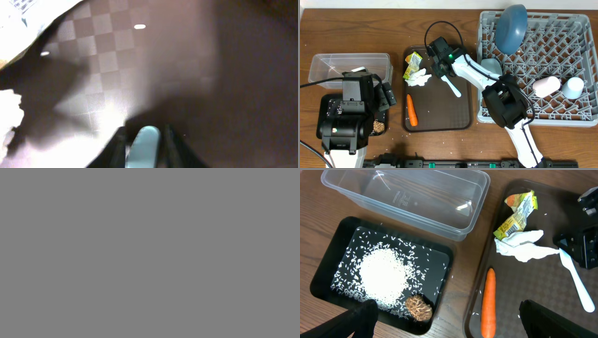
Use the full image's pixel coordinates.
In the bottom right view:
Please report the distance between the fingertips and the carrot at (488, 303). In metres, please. Roughly 0.243 m
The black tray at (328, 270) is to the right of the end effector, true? No
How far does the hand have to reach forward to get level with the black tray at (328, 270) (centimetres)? Roughly 21.8 cm
